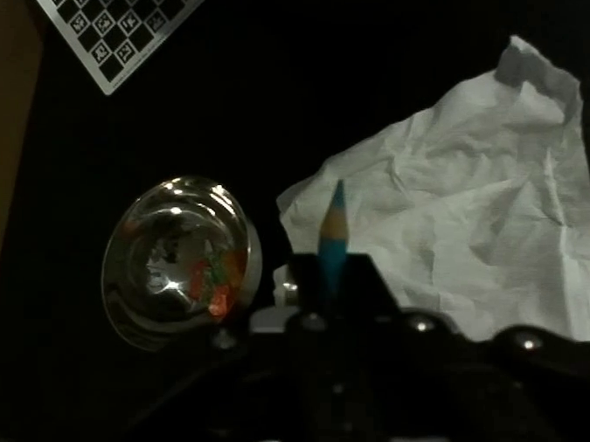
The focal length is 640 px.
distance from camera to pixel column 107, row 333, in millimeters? 501 mm.
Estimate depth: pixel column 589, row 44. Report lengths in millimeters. Roughly 407 mm from the viewpoint.
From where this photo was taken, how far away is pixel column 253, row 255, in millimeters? Pixel column 253, row 255 sits about 406 mm away.
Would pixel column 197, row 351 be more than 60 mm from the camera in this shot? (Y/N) Y
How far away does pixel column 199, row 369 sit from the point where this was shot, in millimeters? About 109 mm.
